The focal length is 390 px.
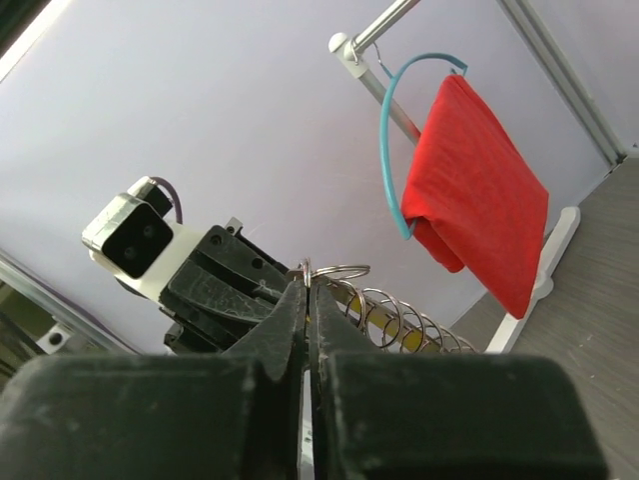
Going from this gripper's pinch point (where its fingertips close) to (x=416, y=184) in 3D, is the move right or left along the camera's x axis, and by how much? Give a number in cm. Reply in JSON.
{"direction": "right", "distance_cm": 12.9}

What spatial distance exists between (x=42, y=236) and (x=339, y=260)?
1.886ft

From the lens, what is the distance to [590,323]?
23.90 inches

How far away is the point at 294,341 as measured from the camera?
89 mm

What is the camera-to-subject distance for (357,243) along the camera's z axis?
32.41 inches

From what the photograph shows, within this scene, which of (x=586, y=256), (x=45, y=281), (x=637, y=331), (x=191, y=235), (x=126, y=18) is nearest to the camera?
(x=191, y=235)

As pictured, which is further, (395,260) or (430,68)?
(395,260)

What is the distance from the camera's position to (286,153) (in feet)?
2.467

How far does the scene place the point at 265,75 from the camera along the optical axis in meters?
0.708

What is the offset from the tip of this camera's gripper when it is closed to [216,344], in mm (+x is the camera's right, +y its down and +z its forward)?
(-61, 46, 102)

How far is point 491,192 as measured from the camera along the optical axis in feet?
1.853

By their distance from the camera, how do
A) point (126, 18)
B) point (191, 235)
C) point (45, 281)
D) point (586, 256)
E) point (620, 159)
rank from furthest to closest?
point (620, 159) > point (45, 281) > point (586, 256) > point (126, 18) > point (191, 235)

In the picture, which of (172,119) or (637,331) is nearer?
(637,331)

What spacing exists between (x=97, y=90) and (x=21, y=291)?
40.8cm

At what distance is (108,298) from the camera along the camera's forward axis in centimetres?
77.9

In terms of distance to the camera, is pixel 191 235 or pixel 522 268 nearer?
pixel 191 235

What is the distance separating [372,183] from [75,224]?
0.578 meters

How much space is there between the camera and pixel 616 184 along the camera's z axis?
767 mm

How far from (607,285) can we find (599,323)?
0.075m

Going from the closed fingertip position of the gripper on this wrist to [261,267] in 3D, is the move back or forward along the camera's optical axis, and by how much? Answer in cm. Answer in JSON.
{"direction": "forward", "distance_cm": 9.8}

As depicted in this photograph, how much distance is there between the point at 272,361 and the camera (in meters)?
0.075

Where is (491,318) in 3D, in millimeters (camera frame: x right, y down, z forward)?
(349, 145, 767)

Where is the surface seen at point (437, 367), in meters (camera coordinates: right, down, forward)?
(0.011, 0.011, 0.034)

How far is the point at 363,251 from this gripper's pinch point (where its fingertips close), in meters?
0.688

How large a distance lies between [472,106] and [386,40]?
8.75 inches

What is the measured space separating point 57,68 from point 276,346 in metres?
0.785

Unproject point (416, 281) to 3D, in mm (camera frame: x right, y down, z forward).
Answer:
(226, 81, 864)
